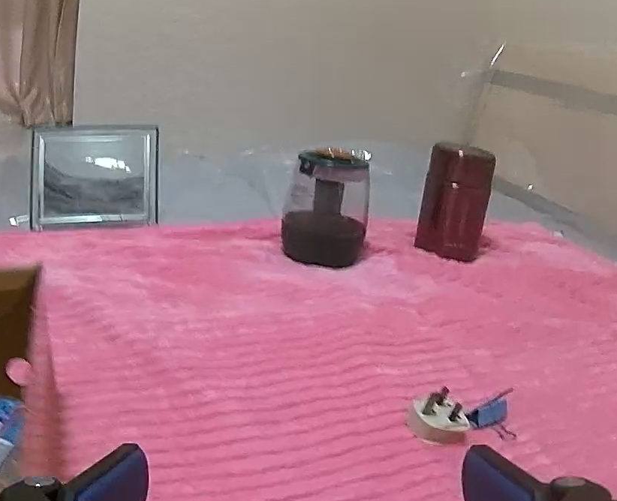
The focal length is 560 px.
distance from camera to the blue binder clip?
Approx. 48 cm.
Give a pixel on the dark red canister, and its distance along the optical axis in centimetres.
454,200, 88 cm
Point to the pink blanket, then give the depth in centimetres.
290,320, 61 cm
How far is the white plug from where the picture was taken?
Approx. 45 cm.
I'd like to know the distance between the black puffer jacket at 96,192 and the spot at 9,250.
No black puffer jacket in this image.
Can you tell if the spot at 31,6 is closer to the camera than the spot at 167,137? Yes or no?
No.
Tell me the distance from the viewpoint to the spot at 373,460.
Approx. 42 cm.
